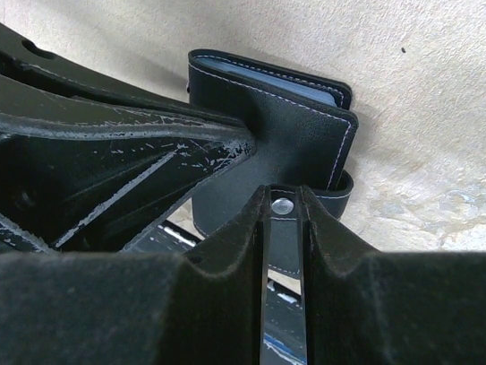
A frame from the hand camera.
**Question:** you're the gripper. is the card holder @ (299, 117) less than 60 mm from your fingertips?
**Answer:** Yes.

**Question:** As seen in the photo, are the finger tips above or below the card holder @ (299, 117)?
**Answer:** Below.

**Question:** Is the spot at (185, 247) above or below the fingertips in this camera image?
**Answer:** Below.

